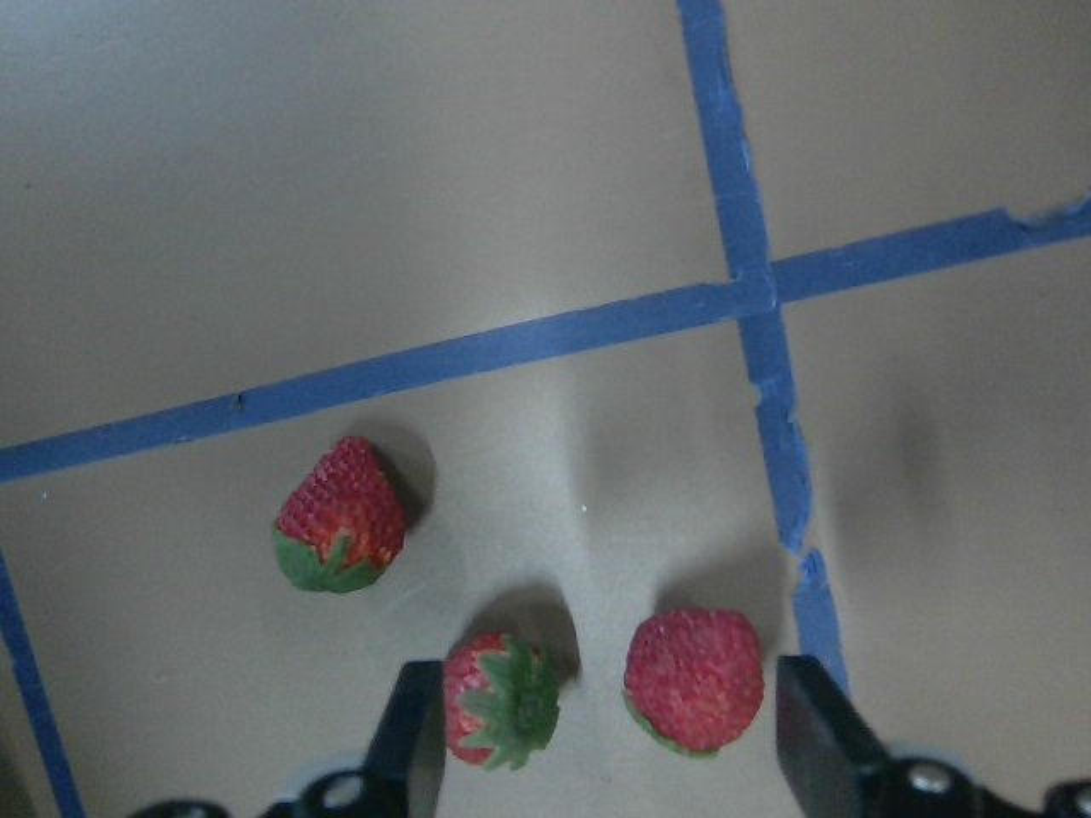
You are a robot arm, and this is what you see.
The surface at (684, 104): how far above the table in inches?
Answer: 0.0 in.
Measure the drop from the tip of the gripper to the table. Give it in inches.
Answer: 1.7 in.
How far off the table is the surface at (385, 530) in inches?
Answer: 0.7 in.
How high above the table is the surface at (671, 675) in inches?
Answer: 1.1 in.
